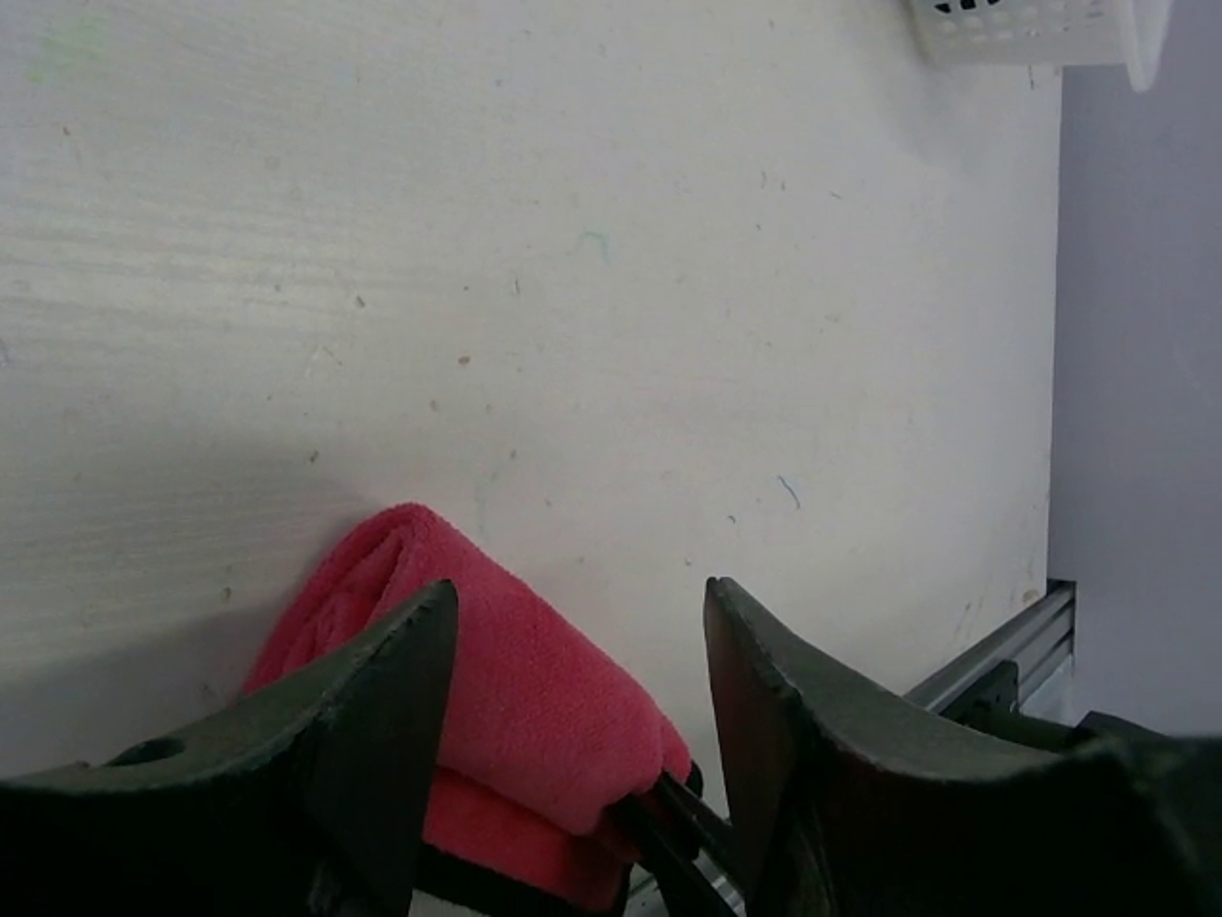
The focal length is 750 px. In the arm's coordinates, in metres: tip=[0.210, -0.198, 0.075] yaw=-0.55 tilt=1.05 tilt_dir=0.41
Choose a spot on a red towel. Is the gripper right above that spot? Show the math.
Red towel: at (548, 734)
Going straight down, the gripper lands at: (451, 558)
Gap right in the picture ≈ 0.019 m
Gap up in the picture ≈ -0.045 m
Picture right, in the arm's axes = (cos(yaw), sin(yaw)) = (cos(-0.55), sin(-0.55)) = (0.853, -0.523)
Picture up, in the arm's axes = (-sin(yaw), cos(yaw)) = (0.523, 0.853)
Move = gap right × picture right + gap up × picture up = 0.019 × (0.853, -0.523) + (-0.045) × (0.523, 0.853) = (-0.007, -0.048) m
New position = tip + move = (0.210, -0.198) + (-0.007, -0.048) = (0.203, -0.246) m
Length of the move = √((-0.007)² + (-0.048)²) = 0.049 m
Lined up (within 0.02 m)? 0.049 ≥ 0.02, so no
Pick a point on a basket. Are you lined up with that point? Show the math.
Basket: at (1066, 33)
Going straight down, the gripper lands at: (451, 558)
Gap right in the picture ≈ 0.310 m
Gap up in the picture ≈ 0.224 m
Picture right, in the arm's axes = (cos(yaw), sin(yaw)) = (cos(-0.55), sin(-0.55)) = (0.853, -0.523)
Picture up, in the arm's axes = (-sin(yaw), cos(yaw)) = (0.523, 0.853)
Move = gap right × picture right + gap up × picture up = 0.310 × (0.853, -0.523) + 0.224 × (0.523, 0.853) = (0.382, 0.029) m
New position = tip + move = (0.210, -0.198) + (0.382, 0.029) = (0.592, -0.169) m
Length of the move = √(0.382² + 0.029²) = 0.383 m
Lined up (within 0.02 m)? 0.383 ≥ 0.02, so no
